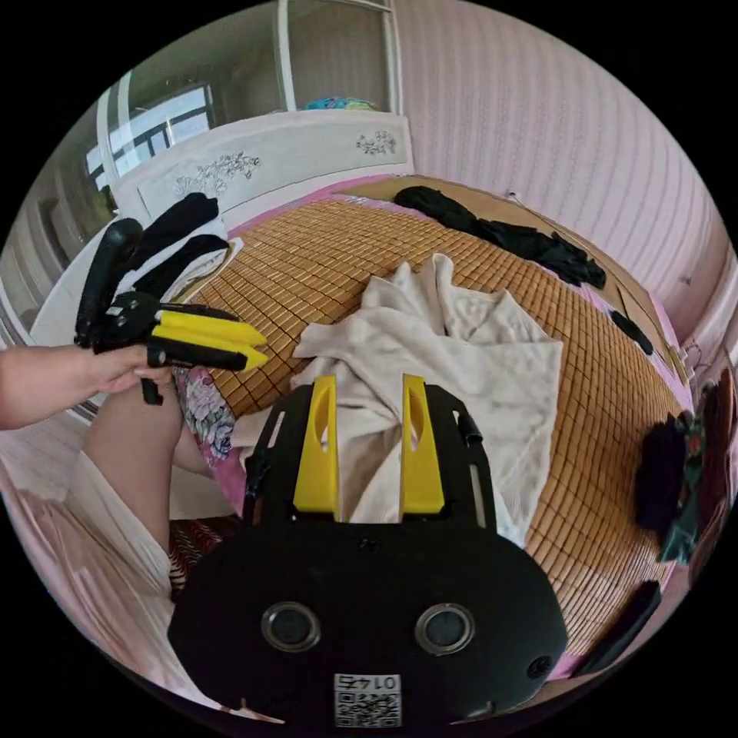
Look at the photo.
[request] What is the depth value of the point at (x=526, y=313)? In cm, please. Round it. Reply in plain English.
[reply] The camera is 43 cm from the point at (x=526, y=313).
[request] If I'm looking through this camera, how far away is the point at (x=410, y=307)? In cm, please. Round it. Reply in plain English.
[reply] Roughly 42 cm from the viewpoint.
[request] Assess if the point at (x=431, y=224) is at a larger distance from the camera than the point at (x=360, y=323).
[reply] yep
[request] what depth is the point at (x=296, y=352) at
In cm, please. Round it. Reply in plain English.
[reply] It's about 39 cm away.
[request] Kindly provide the distance between the point at (x=360, y=323) and the point at (x=246, y=282). In cm, please. Round it. Reply in plain English.
[reply] Best guess: 42 cm.
